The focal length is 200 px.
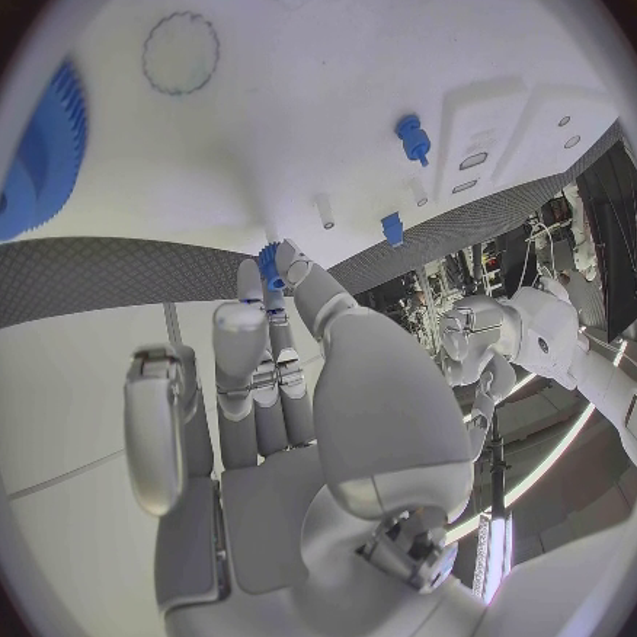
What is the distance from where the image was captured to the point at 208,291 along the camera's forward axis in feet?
0.742

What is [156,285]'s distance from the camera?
0.503 feet

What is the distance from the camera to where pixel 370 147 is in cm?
9.7

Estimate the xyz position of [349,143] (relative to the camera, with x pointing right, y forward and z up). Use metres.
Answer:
(0.017, 0.091, 0.077)

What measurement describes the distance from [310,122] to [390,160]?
0.064 meters

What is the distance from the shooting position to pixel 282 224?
0.150 metres

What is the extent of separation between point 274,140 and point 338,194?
67 millimetres

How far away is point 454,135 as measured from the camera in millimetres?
84

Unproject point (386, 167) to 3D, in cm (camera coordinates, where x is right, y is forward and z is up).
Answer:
(4.6, 11.7, 8.4)

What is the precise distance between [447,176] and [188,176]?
0.178 meters

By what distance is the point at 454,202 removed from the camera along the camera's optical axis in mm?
187

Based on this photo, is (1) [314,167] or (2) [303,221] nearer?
(1) [314,167]

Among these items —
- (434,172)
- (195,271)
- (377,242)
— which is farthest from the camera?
(377,242)

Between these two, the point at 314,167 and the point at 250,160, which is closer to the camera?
the point at 250,160

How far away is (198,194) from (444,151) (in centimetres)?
15.4

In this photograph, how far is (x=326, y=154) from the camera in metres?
0.096

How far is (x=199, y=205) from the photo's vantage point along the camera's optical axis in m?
0.095

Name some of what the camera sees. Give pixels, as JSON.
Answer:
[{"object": "blue gear", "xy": [38, 147]}]
